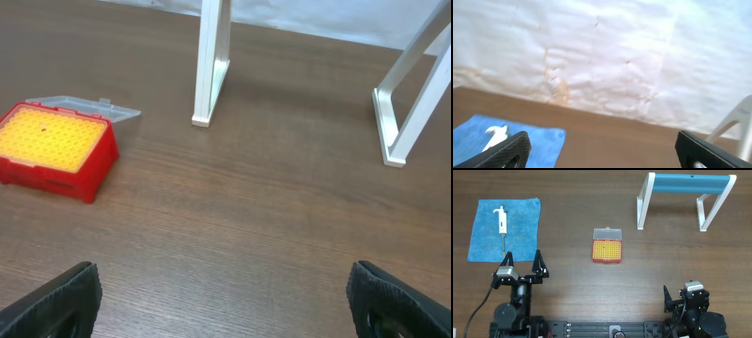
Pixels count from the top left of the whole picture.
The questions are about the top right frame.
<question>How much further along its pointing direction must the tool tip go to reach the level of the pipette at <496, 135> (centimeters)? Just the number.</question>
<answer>20.8</answer>
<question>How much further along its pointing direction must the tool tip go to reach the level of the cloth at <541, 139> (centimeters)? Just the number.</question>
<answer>24.7</answer>
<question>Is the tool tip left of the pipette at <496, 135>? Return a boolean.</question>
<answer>false</answer>
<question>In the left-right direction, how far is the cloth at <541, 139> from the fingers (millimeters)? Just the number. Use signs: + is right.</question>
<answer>-189</answer>
